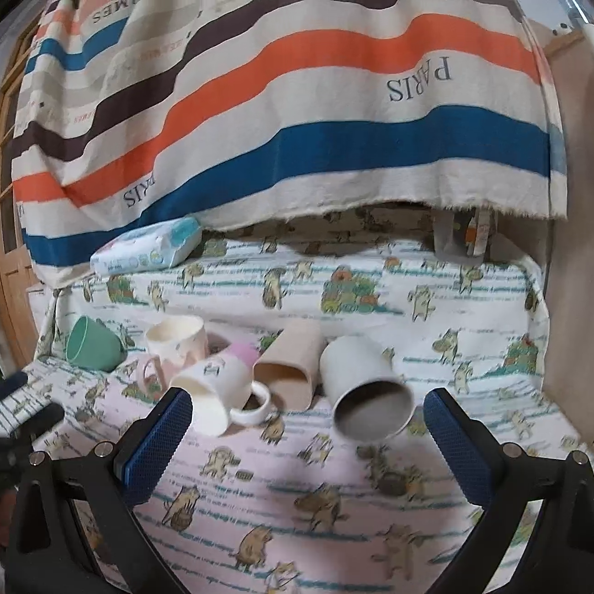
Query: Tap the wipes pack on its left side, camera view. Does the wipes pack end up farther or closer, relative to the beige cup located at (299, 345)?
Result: closer
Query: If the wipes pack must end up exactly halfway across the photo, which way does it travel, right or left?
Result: right
